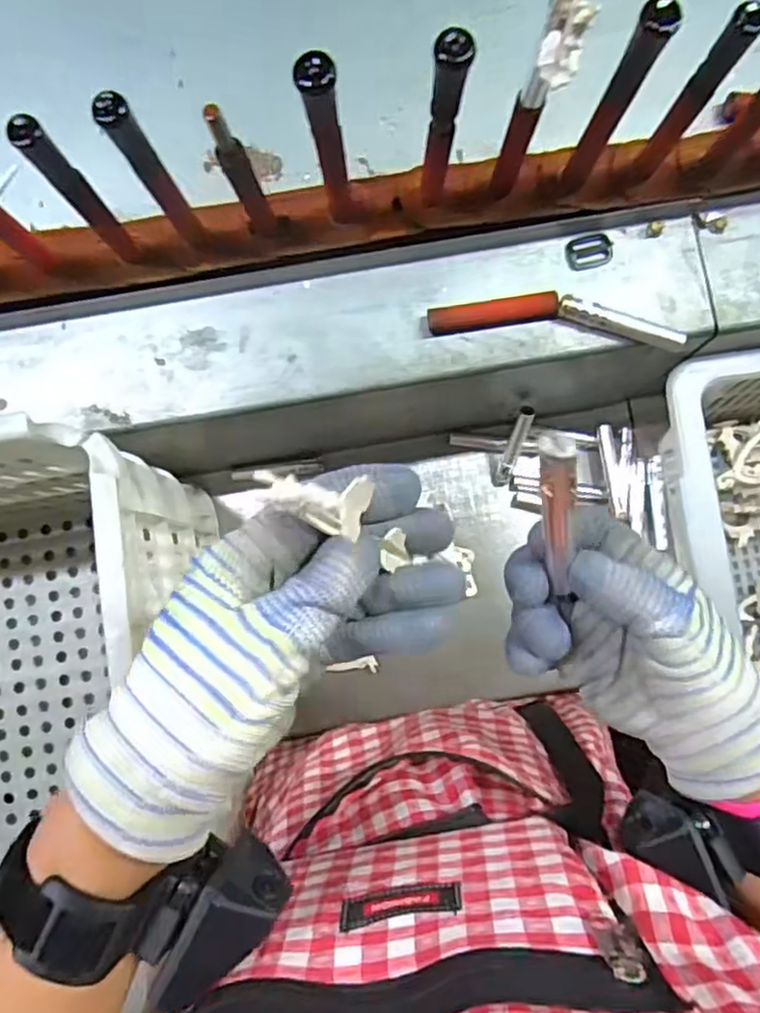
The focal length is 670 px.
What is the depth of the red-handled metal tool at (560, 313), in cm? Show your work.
Edges: (425, 317), (686, 335)
Real span parallel to the image plane ≈ 18.8 cm
Span in pixels = √((686 − 425)² + (335 − 317)²) = 262 px
Depth = focal length × real span / span in pixels = 670 × 18.8 / 262 = 48.1 cm
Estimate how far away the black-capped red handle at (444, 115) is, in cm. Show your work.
Edges: (454, 27), (438, 201)
Real span parallel to the image plane ≈ 10.4 cm
Span in pixels = √((454 − 438)² + (201 − 27)²) = 175 px
Depth = focal length × real span / span in pixels = 670 × 10.4 / 175 = 39.8 cm
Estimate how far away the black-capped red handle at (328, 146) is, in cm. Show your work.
Edges: (316, 50), (337, 221)
Real span parallel to the image plane ≈ 10.4 cm
Span in pixels = √((337 − 316)² + (221 − 50)²) = 172 px
Depth = focal length × real span / span in pixels = 670 × 10.4 / 172 = 40.5 cm
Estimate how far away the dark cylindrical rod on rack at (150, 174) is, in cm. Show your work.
Edges: (99, 92), (194, 248)
Real span parallel to the image plane ≈ 10.9 cm
Span in pixels = √((194 − 99)² + (248 − 92)²) = 183 px
Depth = focal length × real span / span in pixels = 670 × 10.9 / 183 = 39.9 cm
